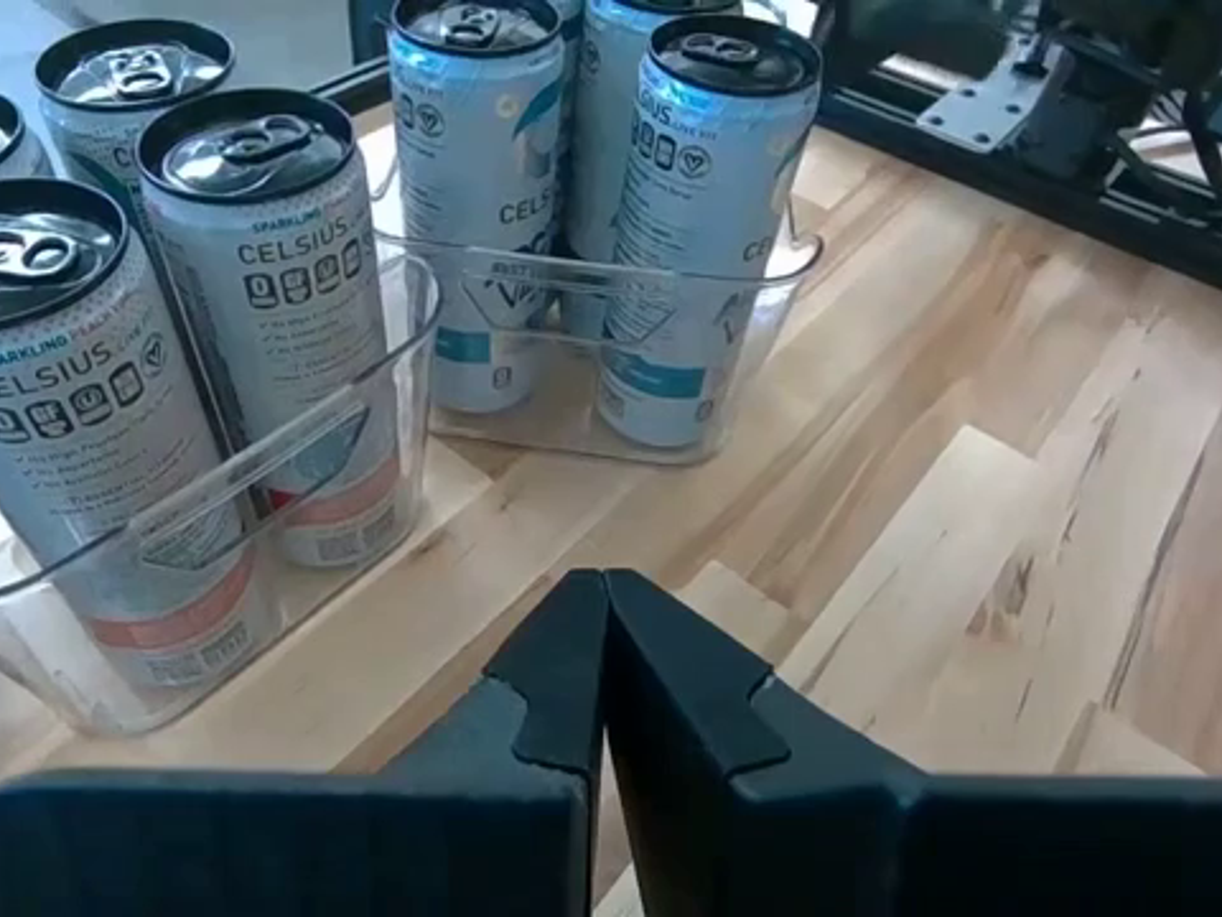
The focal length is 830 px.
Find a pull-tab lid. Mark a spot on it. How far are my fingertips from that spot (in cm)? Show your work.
Where the fingertips would meet: at (612, 609), depth ≈ 11.0 cm
Pull-tab lid: at (737, 54), depth ≈ 24.8 cm
Forward = object depth − fingertip depth = 24.8 − 11.0 = 13.8 cm
Right of the fingertips ≈ 5.1 cm
Down from the fingertips ≈ -14.3 cm
Distance = √(forward² + right² + down²) = √(13.8² + 5.1² + (-14.3)²) = 20.5 cm
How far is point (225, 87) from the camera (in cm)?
24.0
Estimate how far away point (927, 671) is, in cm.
29.7
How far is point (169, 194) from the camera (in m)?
0.20
